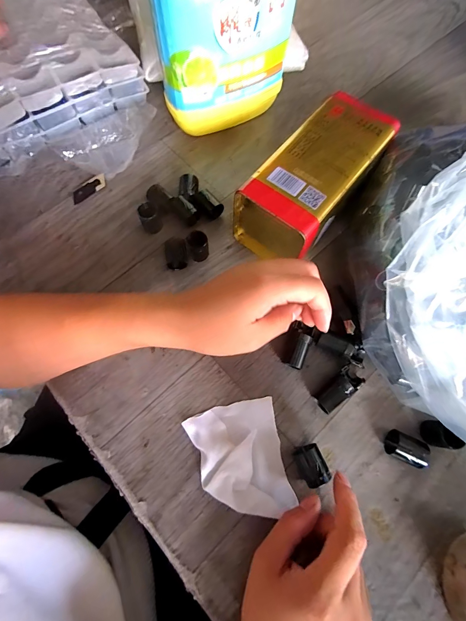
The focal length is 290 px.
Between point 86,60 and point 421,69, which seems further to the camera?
point 421,69

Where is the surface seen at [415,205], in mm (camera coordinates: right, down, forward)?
(128, -74, 207)

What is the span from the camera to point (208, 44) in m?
0.280

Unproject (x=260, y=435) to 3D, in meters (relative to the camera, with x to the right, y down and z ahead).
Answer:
(0.025, 0.114, 0.270)

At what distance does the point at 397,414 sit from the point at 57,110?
49.3 centimetres

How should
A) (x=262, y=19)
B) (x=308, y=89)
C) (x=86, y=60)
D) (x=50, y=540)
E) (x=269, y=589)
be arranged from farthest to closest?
(x=308, y=89)
(x=86, y=60)
(x=262, y=19)
(x=50, y=540)
(x=269, y=589)

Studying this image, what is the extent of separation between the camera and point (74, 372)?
0.287 meters

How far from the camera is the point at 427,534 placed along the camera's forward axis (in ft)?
0.823

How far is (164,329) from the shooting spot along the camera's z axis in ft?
0.731

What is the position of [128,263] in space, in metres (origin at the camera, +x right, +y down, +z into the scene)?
(-0.115, -0.051, 0.322)

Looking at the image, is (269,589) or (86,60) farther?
(86,60)

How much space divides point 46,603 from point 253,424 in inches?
7.89

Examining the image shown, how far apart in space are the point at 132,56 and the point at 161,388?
1.271 feet

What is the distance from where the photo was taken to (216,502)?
0.256 metres

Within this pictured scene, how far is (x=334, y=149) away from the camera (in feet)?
0.912

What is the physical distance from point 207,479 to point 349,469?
12.7cm

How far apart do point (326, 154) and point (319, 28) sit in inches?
13.63

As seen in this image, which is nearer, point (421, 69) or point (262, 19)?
point (262, 19)

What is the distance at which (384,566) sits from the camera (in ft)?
0.800

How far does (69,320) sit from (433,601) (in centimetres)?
36.5

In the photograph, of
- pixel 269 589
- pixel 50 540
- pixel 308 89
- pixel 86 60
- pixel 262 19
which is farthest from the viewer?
pixel 308 89

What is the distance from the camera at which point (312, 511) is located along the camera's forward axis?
223mm

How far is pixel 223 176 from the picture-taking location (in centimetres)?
36.7
